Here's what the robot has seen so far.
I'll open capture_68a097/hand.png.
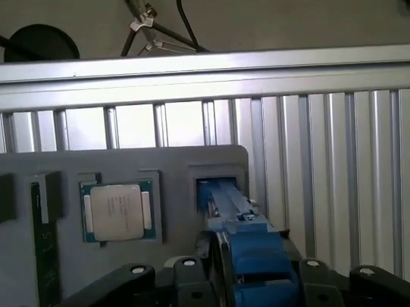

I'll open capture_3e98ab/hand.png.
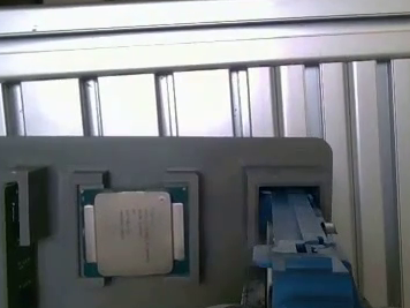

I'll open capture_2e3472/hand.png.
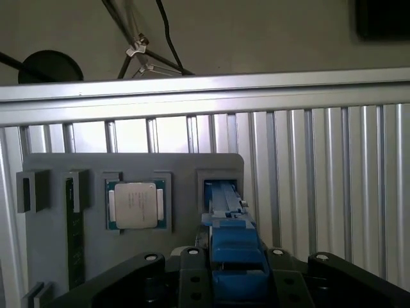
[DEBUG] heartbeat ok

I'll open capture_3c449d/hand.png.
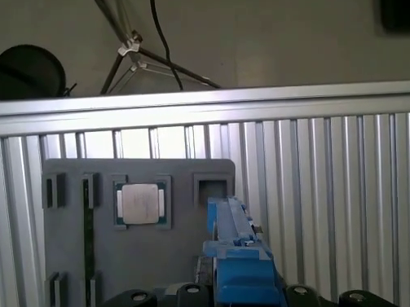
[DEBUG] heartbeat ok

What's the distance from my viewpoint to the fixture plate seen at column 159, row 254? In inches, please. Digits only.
13.7
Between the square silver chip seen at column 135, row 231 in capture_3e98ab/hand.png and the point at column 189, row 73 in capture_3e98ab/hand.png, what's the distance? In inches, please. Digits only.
3.4
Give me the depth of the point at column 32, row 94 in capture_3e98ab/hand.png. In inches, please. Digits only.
9.9
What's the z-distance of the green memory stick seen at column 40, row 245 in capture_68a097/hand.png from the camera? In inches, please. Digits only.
8.9
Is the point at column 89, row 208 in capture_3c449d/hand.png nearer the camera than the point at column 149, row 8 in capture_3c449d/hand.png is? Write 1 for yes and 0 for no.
1
